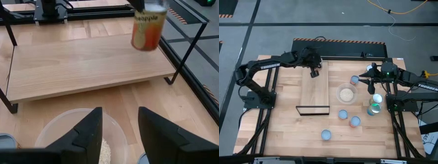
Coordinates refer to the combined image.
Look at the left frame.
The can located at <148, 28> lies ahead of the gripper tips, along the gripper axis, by ten inches.
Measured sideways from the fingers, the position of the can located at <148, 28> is three inches to the right.
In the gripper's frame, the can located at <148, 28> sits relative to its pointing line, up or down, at two inches up.
